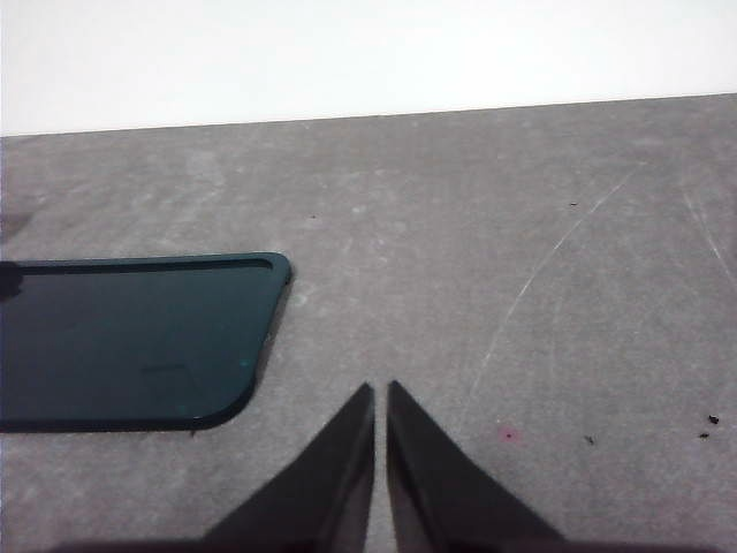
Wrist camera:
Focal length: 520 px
The spot at pixel (402, 100) sits 66.2cm from the camera.
The spot at pixel (503, 213) has a depth from the camera of 43.7cm.
The photo places the spot at pixel (405, 274) at a depth of 37.2cm.
